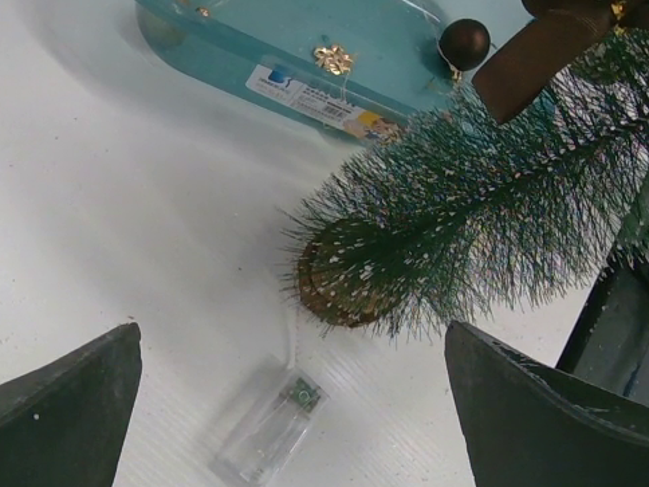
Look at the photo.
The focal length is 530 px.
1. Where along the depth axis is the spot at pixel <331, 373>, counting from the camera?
14.6 inches
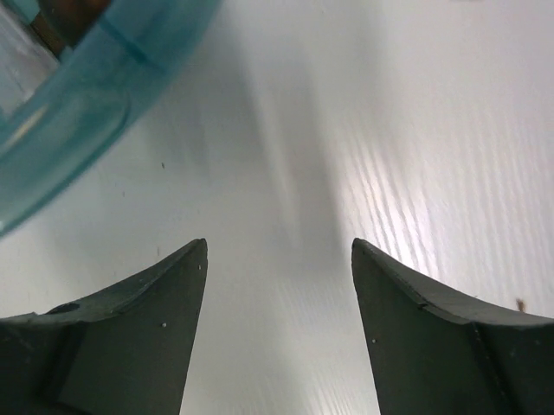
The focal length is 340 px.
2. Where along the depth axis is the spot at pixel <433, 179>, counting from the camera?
7.0 inches
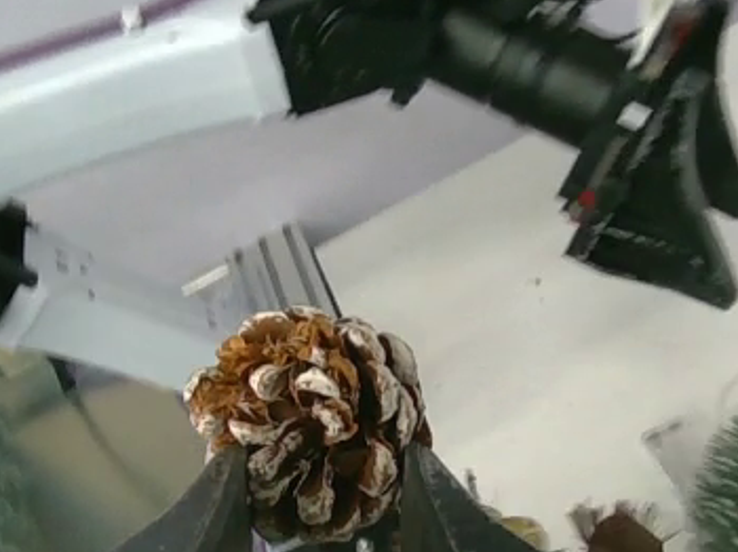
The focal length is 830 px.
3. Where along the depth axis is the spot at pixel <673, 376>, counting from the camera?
25.0 inches
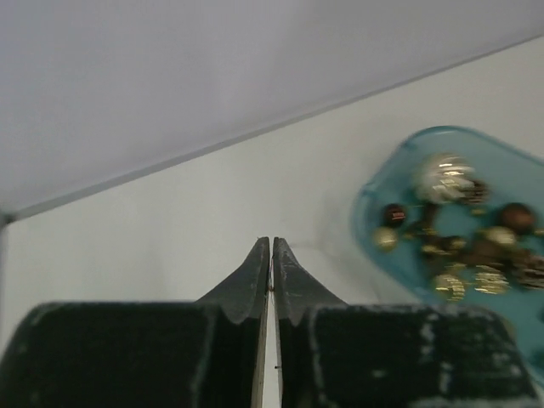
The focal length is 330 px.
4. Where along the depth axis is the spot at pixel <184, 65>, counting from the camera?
18.6 inches
